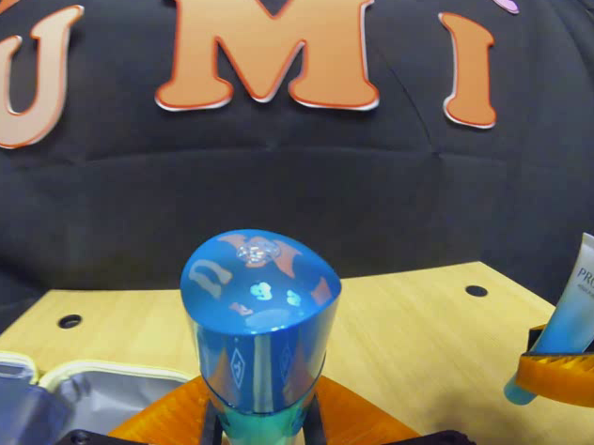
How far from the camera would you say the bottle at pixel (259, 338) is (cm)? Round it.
It's 6 cm away.
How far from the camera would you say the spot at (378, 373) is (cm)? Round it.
It's 38 cm away.
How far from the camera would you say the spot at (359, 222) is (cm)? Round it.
It's 61 cm away.
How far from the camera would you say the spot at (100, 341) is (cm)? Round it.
It's 41 cm away.
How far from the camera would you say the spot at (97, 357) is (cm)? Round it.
It's 37 cm away.
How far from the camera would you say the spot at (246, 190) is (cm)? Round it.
It's 54 cm away.
